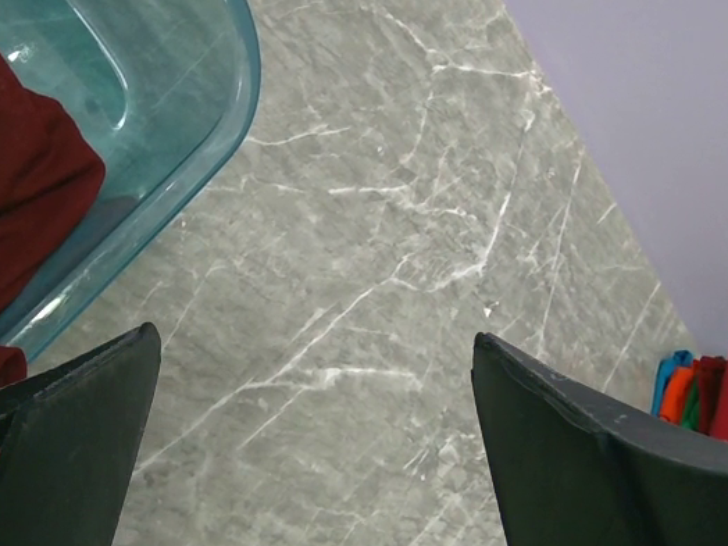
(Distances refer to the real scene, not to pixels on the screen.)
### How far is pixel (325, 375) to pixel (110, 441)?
About 25.9 cm

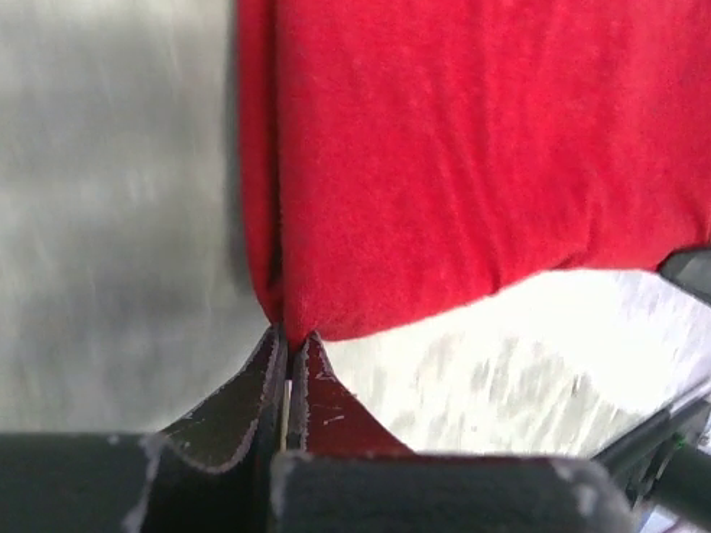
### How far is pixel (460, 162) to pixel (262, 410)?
About 13.1 cm

